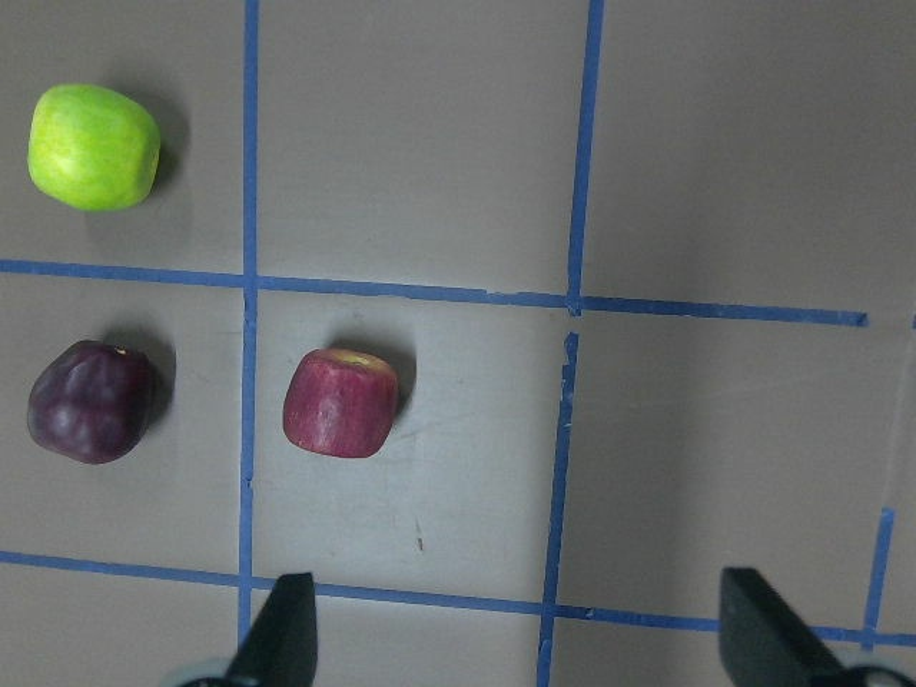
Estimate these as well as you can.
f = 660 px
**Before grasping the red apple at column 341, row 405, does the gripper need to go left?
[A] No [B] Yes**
[B]

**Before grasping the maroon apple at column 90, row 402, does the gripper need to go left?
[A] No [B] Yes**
[B]

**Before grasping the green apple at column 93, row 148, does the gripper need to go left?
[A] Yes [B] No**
[A]

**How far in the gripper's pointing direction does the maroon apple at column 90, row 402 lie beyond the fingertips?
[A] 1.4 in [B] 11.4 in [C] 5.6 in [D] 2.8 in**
[B]

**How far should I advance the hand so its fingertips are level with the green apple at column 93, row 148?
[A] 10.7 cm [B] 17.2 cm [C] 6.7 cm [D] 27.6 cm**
[D]

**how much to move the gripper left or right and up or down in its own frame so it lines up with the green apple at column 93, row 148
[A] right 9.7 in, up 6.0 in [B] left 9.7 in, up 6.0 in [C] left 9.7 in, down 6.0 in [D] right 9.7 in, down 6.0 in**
[B]

